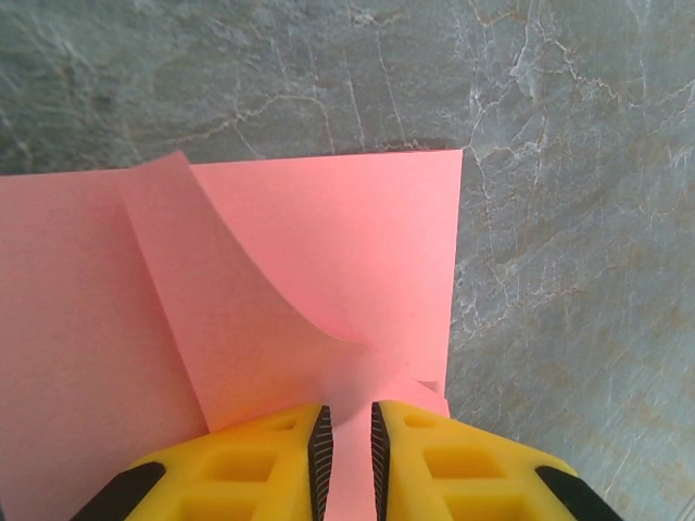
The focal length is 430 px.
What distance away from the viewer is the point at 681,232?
0.225m

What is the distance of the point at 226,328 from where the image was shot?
0.073 m

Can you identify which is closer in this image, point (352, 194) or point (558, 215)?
point (352, 194)

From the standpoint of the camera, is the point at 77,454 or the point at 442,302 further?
the point at 442,302

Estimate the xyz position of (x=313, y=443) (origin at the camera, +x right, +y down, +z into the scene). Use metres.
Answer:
(-0.005, 0.031, 0.073)

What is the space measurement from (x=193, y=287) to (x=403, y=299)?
49 mm

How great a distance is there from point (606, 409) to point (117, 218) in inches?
9.42

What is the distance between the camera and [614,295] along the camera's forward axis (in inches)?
7.27

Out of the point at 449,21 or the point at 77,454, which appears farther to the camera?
the point at 449,21

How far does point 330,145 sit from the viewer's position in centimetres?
7.9

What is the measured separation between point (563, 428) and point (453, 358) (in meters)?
0.101

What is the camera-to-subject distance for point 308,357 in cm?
8.6

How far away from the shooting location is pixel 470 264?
0.376 ft

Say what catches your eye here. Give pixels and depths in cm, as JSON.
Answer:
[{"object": "paper", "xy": [326, 250], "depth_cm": 8.3}]

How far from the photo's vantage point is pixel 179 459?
65mm

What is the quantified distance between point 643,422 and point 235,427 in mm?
289

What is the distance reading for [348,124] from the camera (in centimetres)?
8.0

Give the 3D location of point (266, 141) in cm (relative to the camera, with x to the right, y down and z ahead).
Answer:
(-1.3, -2.0, 7.1)
